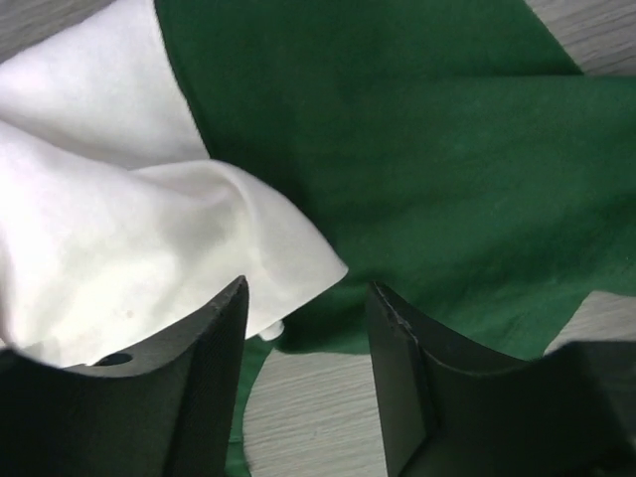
Pixel (42,86) appears at a camera distance of 15.2 centimetres.
Between pixel (174,47) and pixel (314,332), the greater distance from the camera belongs to pixel (314,332).
The camera is separated from pixel (226,49) by 15.7 centimetres.
The distance from the camera to pixel (141,328) comes out to 16.4 centimetres.
Pixel (283,30) appears at a camera distance of 15.6 centimetres.
The estimated depth of pixel (518,47) from the camera is 16.1 centimetres.
